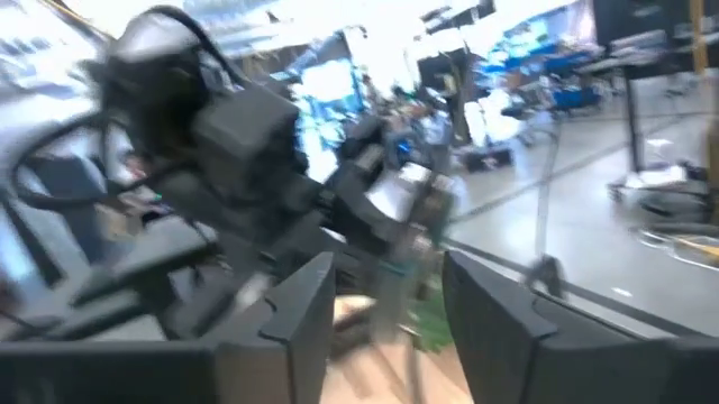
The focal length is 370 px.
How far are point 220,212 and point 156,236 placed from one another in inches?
40.48

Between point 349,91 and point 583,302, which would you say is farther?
point 349,91

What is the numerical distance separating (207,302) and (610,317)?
194.9 cm

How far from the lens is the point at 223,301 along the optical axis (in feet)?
0.578

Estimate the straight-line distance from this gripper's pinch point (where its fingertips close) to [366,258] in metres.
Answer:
0.088

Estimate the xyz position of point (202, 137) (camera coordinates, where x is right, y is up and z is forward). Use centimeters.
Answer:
(-7.6, 3.3, 18.0)

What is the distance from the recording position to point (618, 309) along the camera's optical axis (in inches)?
65.13

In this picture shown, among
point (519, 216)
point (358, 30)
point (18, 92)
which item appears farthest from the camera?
point (358, 30)

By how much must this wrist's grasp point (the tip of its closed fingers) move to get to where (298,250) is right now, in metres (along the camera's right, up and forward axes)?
(-0.041, -0.006, 0.083)

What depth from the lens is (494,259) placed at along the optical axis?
93.90 inches

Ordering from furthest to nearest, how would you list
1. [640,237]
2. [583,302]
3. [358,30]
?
1. [358,30]
2. [640,237]
3. [583,302]

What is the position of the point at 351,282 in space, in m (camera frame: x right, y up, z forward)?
(-0.003, -0.042, 0.196)

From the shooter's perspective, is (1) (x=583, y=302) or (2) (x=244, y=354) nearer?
(2) (x=244, y=354)

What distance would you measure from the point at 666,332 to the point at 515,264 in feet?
2.792

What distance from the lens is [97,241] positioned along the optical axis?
4374mm

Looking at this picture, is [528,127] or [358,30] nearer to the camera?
[528,127]

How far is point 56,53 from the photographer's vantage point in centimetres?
393.3

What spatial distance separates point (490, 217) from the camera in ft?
9.859

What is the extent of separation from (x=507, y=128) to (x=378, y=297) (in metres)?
5.062

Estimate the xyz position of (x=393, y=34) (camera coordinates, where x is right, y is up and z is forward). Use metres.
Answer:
(0.529, 2.378, 5.085)

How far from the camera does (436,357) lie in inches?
20.03

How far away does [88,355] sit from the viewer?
0.035m

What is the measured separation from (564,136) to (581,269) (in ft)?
10.421

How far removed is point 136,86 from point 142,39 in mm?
26

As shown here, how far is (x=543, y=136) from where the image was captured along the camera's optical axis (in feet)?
15.485

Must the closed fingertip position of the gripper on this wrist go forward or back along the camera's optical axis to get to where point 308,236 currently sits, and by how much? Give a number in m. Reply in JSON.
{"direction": "forward", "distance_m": 0.091}

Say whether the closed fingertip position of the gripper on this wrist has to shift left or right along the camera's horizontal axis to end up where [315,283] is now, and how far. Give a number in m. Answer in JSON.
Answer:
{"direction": "left", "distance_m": 0.020}
